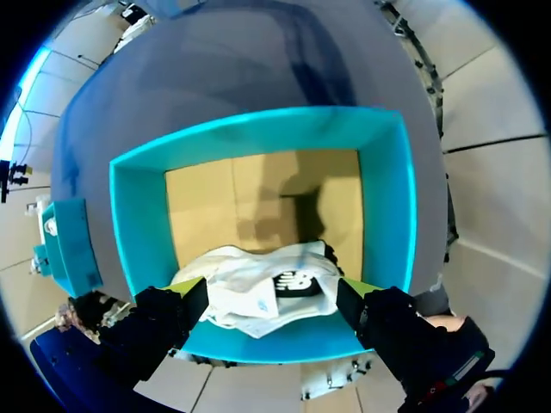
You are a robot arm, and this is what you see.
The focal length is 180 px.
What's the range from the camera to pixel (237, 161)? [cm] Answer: Close to 29.8 cm.
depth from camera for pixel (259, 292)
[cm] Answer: 20.2 cm or so.
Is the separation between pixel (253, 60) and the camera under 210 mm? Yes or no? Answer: No
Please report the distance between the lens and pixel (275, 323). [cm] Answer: Depth: 21.0 cm.
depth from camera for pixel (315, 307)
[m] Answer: 0.217 m or so.
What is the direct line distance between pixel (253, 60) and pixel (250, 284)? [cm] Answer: Around 40.2 cm, point to point.
